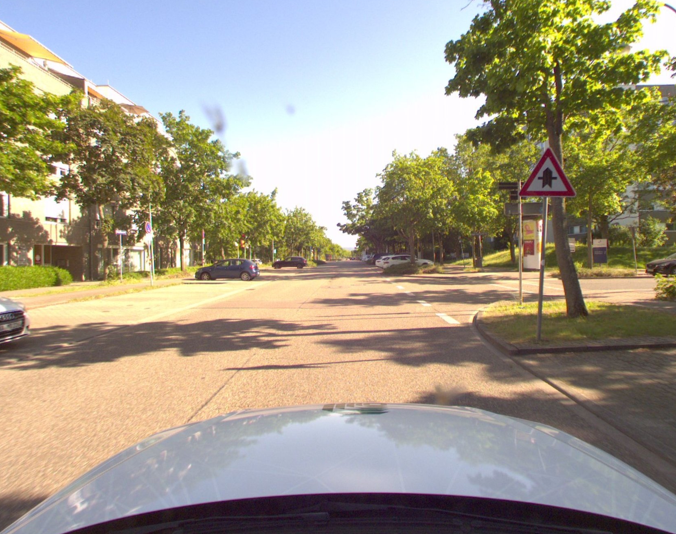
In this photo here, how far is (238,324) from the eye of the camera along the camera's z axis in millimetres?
9061

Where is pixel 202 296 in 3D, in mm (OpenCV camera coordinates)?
(-5442, 1142, 16175)

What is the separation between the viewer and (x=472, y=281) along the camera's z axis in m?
21.8

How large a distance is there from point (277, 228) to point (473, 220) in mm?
23772

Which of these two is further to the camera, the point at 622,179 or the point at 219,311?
the point at 622,179

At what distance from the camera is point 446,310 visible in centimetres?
1048

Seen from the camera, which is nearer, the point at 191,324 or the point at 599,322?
the point at 599,322

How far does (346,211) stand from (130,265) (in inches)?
1502

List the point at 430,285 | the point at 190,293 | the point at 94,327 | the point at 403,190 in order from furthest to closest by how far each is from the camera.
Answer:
the point at 403,190 → the point at 430,285 → the point at 190,293 → the point at 94,327

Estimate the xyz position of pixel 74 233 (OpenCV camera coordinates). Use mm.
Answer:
(-16734, -2135, 25619)

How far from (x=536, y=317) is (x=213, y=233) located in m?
26.6

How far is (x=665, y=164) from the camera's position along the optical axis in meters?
13.6

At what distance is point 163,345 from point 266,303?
582 centimetres

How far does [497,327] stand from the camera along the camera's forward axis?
24.2 ft

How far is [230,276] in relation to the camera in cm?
2496

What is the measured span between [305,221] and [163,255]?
140 ft

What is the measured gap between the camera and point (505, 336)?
6592mm

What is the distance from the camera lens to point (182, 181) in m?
28.1

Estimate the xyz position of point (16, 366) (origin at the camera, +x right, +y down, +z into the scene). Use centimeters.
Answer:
(-463, 141, 591)

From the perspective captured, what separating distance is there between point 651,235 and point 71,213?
63.3 metres

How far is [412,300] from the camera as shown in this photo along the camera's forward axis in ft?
42.2

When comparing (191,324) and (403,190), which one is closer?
(191,324)

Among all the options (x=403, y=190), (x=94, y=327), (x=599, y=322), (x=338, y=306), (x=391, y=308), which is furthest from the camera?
(x=403, y=190)
